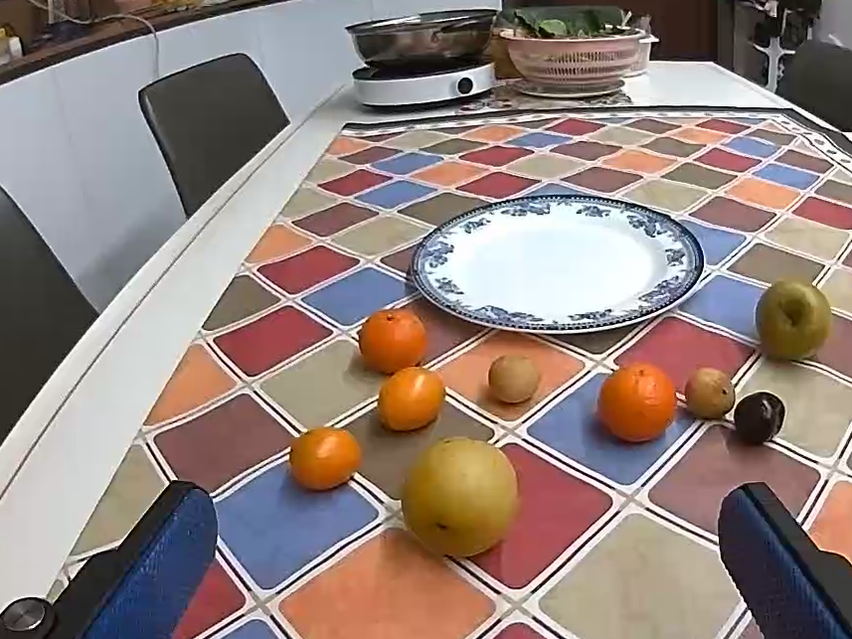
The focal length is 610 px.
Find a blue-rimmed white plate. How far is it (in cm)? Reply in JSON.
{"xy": [543, 263], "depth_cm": 46.4}
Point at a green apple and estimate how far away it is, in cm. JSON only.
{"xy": [791, 313], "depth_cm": 32.1}
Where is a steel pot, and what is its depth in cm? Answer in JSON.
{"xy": [432, 39], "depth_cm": 89.7}
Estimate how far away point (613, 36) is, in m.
0.86
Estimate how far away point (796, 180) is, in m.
0.59
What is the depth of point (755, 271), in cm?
43.2
